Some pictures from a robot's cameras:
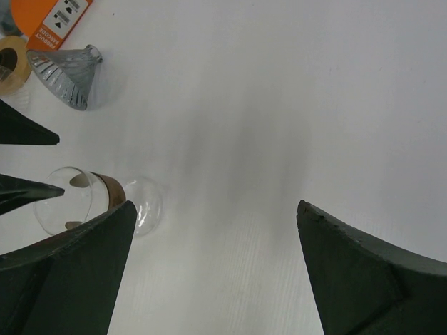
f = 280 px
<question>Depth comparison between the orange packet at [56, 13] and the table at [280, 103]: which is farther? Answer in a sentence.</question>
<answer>That's the orange packet.</answer>
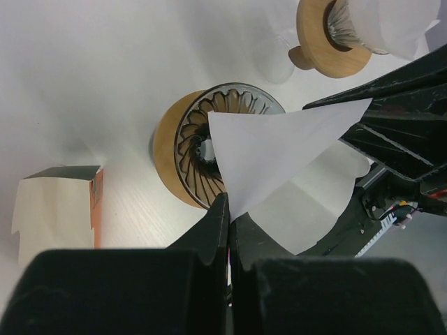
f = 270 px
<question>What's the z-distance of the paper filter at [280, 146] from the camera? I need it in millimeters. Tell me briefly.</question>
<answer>141 mm from the camera.</answer>
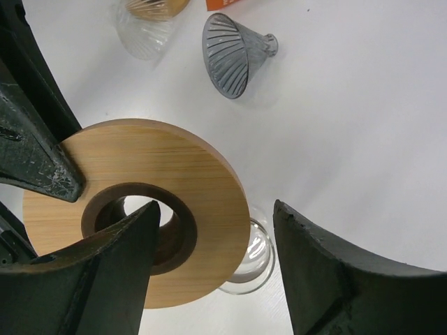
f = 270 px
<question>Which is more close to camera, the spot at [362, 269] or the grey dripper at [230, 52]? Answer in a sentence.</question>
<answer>It's the spot at [362, 269].</answer>
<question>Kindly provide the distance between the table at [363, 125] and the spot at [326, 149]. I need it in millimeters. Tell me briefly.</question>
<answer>Roughly 63 mm.</answer>
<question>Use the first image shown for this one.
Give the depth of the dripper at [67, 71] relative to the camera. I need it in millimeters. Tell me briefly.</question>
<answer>Close to 446 mm.</answer>
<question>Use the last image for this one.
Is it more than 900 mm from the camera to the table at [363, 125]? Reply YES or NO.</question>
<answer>NO</answer>
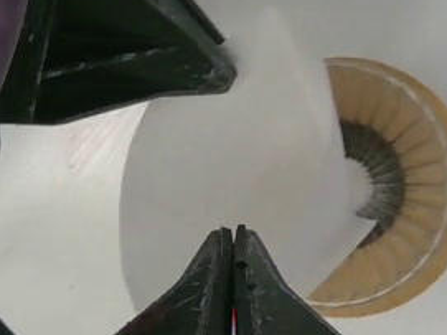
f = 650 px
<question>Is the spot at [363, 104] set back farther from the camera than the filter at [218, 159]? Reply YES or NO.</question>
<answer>YES</answer>
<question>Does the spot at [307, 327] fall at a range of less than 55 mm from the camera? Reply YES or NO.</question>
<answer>NO</answer>
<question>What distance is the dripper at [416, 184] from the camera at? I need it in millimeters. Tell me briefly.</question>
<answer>Around 285 mm.</answer>
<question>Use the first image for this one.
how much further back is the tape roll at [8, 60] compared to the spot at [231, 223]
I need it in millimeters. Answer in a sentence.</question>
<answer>Depth difference is 162 mm.</answer>
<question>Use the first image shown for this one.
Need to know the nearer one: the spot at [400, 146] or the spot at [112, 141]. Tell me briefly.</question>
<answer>The spot at [400, 146], I think.</answer>
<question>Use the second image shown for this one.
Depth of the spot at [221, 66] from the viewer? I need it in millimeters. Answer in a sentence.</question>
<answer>It's 419 mm away.</answer>
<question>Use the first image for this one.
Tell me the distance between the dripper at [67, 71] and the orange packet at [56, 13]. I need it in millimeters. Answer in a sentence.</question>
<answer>It's about 114 mm.</answer>
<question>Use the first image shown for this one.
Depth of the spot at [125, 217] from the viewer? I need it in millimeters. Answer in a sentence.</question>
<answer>That's 132 mm.</answer>
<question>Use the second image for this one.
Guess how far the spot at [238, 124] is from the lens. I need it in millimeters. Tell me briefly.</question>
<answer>Roughly 163 mm.</answer>
